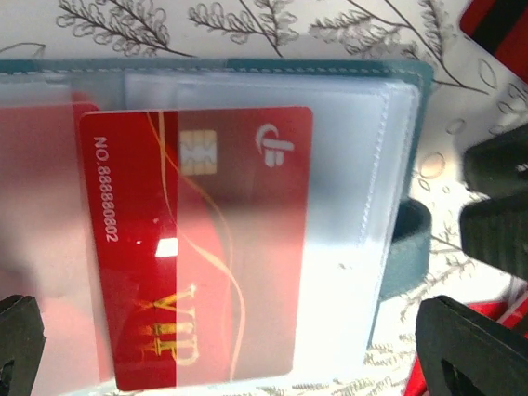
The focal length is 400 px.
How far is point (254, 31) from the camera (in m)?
0.100
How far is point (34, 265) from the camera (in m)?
0.100
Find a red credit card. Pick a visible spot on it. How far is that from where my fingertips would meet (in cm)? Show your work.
Where the fingertips would meet: pixel (230, 317), depth ≈ 9.5 cm
Red credit card: pixel (197, 173), depth ≈ 9.6 cm
Forward = object depth - fingertip depth = 9.6 - 9.5 = 0.1 cm
Right of the fingertips ≈ -0.8 cm
Down from the fingertips ≈ -3.4 cm
Straight-line distance = sqrt(forward^2 + right^2 + down^2) = sqrt(0.1^2 + (-0.8)^2 + (-3.4)^2) = 3.5 cm
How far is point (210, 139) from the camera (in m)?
0.094
